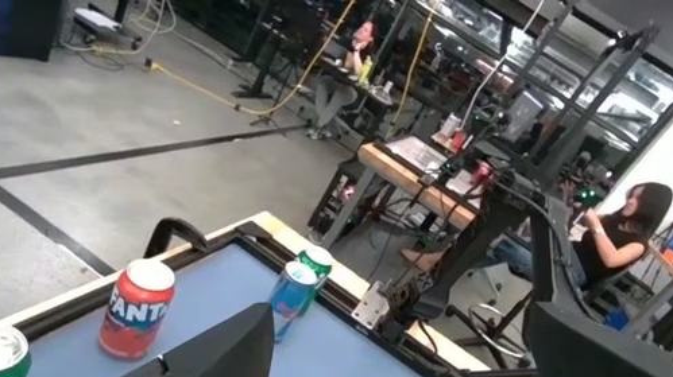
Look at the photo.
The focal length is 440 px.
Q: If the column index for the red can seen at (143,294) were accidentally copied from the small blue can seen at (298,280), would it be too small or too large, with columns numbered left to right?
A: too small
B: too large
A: B
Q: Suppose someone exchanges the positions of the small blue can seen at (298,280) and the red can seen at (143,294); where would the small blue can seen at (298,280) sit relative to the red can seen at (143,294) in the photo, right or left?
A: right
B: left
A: B
